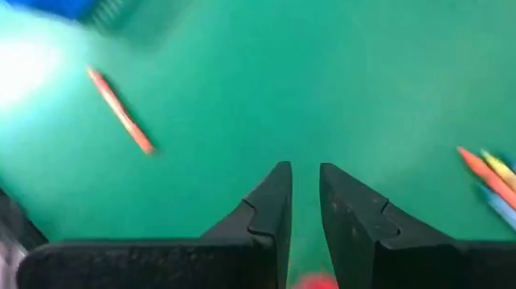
The distance from the gripper fingertips to the orange crayon at (108, 95) is what? Round it. -> 22 cm
What's the fingertip-to-target distance if the target is the yellow crayon at (503, 170)? Round it. -> 16 cm
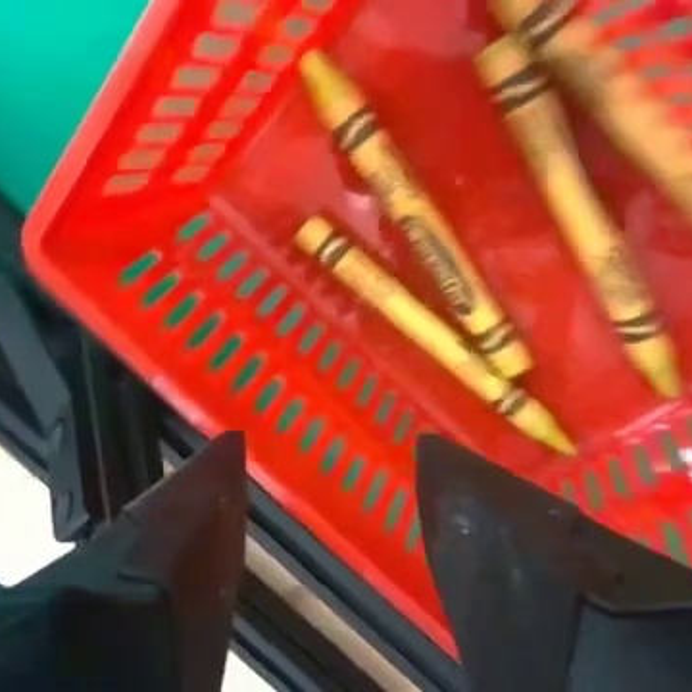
The distance from the gripper fingertips to the yellow crayon at (362, 141) is what? Round it. -> 8 cm
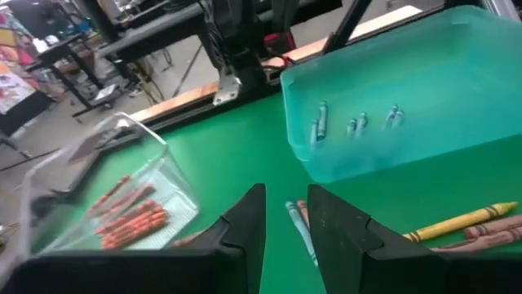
The distance from the gripper fingertips to the yellow crayon at (466, 220) is what? Round it. -> 18 cm
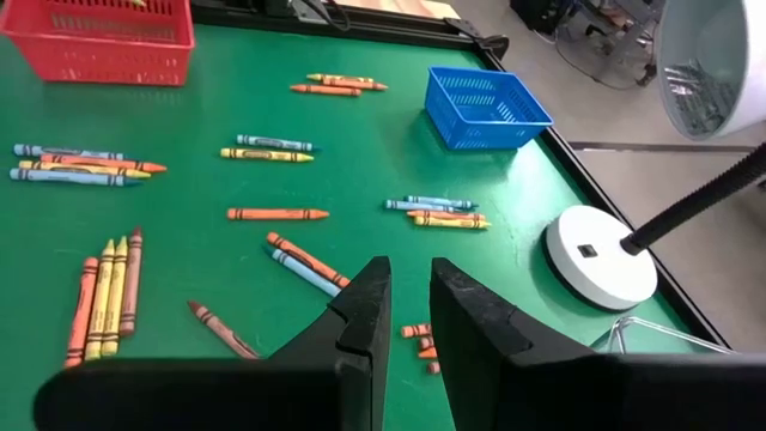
The distance from the gripper fingertips to the orange crayon at (76, 351) is what? Round it. -> 26 cm
